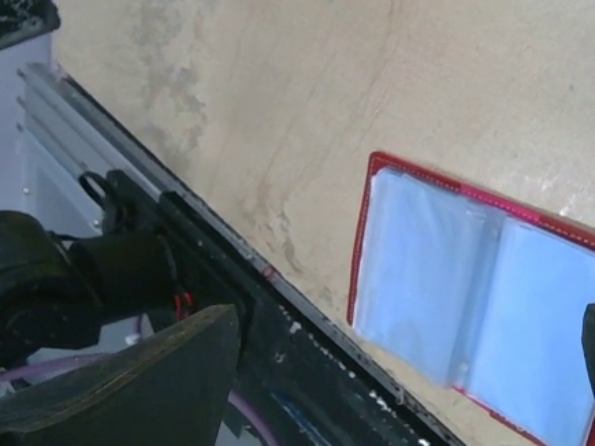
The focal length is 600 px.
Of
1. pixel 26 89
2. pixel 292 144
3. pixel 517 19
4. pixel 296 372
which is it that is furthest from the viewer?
pixel 26 89

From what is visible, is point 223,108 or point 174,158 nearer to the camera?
point 223,108

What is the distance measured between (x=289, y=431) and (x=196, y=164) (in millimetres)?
196

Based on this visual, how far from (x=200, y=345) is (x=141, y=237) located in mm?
349

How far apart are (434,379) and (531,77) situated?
0.153 m

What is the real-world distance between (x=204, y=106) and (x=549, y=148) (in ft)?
0.842

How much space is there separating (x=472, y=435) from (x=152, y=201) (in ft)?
1.009

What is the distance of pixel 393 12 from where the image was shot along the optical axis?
0.284 m

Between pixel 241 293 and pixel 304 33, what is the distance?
180 millimetres

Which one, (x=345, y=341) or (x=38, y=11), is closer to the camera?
(x=38, y=11)

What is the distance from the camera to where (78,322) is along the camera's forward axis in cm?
40.4

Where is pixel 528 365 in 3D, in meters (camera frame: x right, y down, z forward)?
(0.101, 0.063, 0.248)

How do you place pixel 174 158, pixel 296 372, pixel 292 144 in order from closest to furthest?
pixel 292 144
pixel 296 372
pixel 174 158

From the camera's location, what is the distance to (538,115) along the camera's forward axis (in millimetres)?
234

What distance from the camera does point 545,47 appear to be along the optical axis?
8.89 inches

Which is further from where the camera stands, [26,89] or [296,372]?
[26,89]

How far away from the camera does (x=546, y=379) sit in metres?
0.242

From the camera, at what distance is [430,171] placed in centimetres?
28.3

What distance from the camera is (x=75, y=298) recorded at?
40.0 centimetres

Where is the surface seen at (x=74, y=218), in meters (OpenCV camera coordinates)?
(-0.209, -0.005, 0.619)

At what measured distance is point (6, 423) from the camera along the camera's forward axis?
0.079m

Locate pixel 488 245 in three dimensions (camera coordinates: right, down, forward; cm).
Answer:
(8.5, 1.0, 25.4)

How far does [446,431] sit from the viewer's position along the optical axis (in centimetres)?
31.9
